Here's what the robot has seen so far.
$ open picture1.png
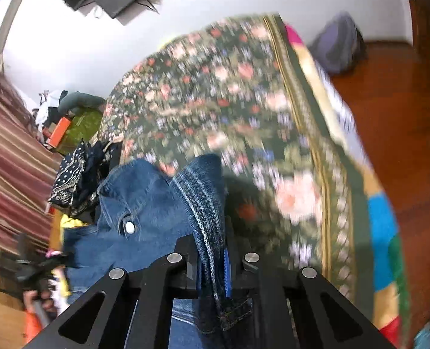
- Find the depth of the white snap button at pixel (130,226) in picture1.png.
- 10.9 inches
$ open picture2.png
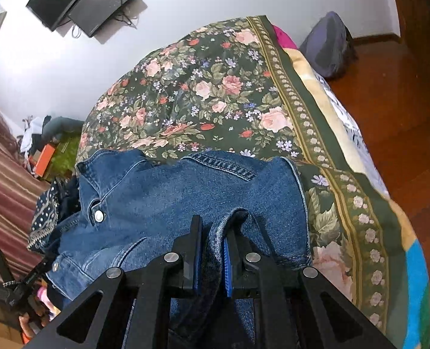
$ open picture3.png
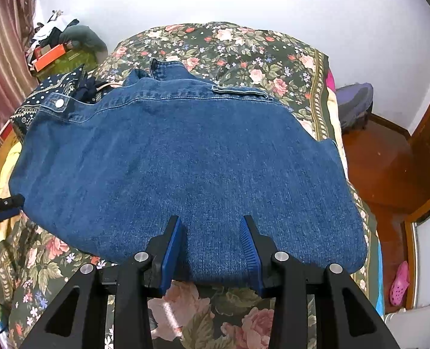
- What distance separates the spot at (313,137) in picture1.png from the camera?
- 9.8 inches
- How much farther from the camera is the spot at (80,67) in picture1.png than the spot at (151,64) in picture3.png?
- 33.9 inches
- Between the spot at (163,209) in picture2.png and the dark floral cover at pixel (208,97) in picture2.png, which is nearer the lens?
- the spot at (163,209) in picture2.png
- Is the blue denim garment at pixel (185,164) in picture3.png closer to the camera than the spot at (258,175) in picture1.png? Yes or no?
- yes
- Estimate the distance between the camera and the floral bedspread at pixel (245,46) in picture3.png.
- 16.9 inches
